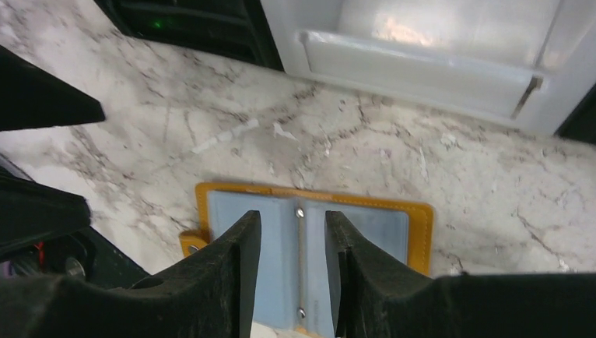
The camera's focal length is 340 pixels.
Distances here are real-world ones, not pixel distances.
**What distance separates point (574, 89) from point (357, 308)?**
Around 102 mm.

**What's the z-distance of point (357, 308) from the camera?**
Estimated at 67 mm.

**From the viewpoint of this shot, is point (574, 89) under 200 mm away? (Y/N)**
Y

